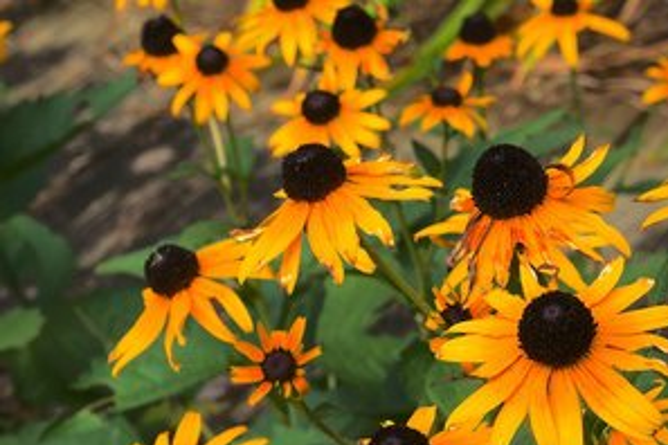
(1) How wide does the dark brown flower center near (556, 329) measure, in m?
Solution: 0.024 metres
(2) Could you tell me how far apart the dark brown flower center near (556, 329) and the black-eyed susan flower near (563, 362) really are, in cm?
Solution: 1.2 centimetres
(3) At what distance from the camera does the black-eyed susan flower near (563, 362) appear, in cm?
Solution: 66.7 centimetres
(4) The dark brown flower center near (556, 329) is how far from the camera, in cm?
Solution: 66.1 centimetres
